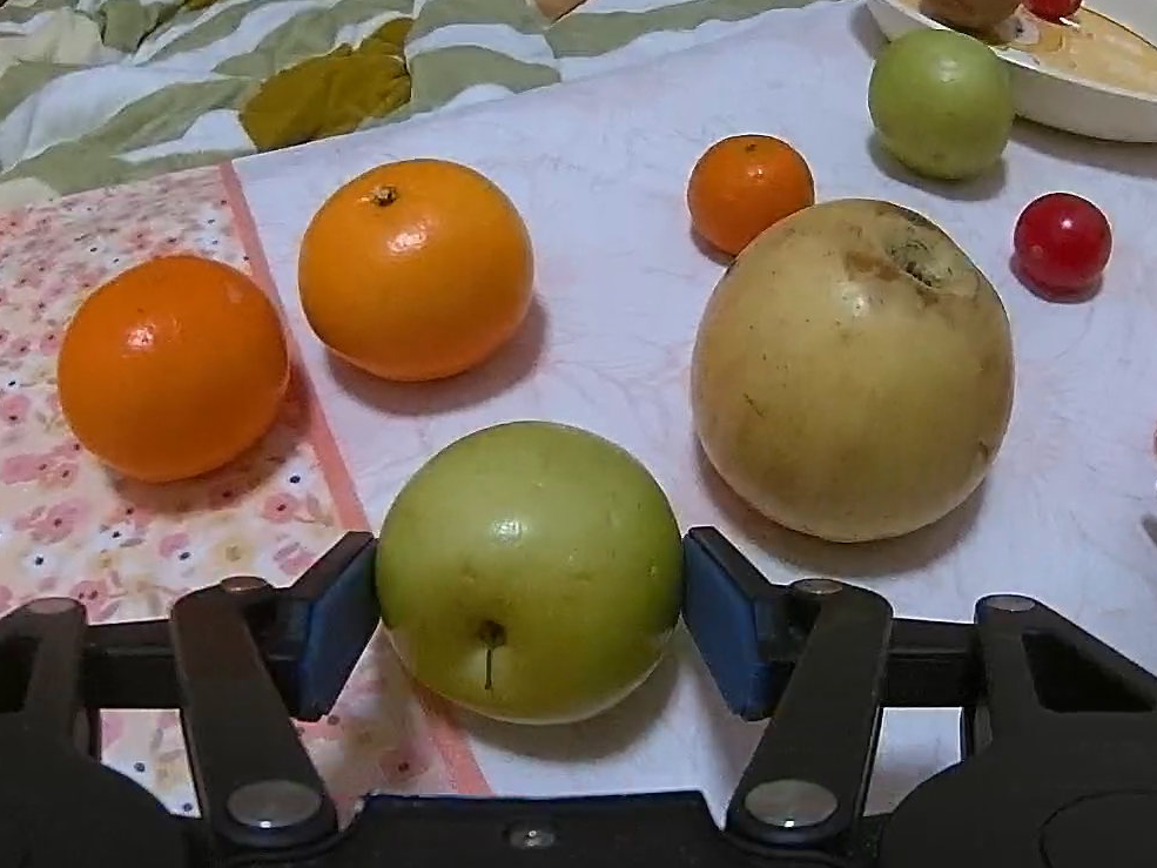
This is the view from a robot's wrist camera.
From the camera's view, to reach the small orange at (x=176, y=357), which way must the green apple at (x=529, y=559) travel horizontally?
left
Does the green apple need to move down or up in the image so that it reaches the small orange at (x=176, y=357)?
up
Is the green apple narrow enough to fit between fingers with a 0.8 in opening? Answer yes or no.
no
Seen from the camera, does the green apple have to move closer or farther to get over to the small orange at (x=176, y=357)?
farther
